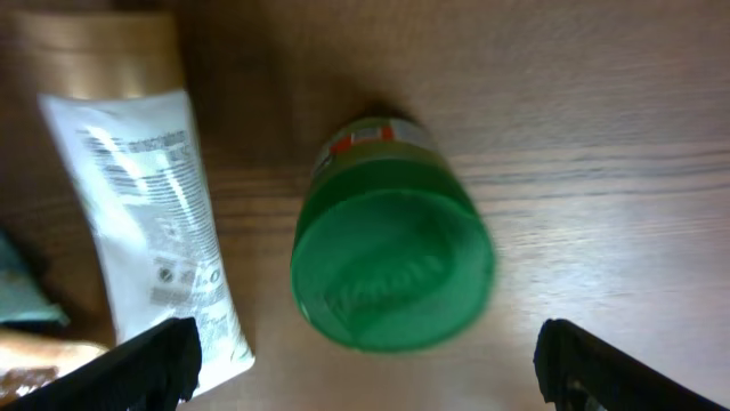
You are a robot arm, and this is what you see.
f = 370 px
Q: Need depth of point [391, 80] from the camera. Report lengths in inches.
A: 6.7 in
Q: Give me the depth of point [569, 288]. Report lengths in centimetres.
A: 22.7 cm
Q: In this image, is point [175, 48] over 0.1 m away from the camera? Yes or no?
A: yes
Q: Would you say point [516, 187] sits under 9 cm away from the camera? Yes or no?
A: no
